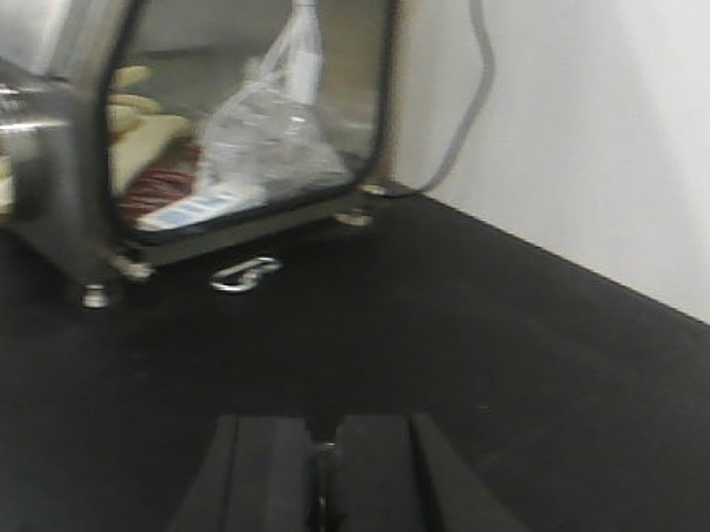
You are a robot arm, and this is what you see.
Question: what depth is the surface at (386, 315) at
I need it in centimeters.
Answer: 83.7 centimeters

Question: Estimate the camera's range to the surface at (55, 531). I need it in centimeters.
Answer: 53.1 centimeters

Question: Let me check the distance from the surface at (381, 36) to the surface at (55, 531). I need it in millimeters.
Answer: 646 millimeters

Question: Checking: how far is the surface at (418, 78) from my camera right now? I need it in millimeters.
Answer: 1120 millimeters

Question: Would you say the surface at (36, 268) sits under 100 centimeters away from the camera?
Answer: yep

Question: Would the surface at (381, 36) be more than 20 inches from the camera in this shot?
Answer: yep

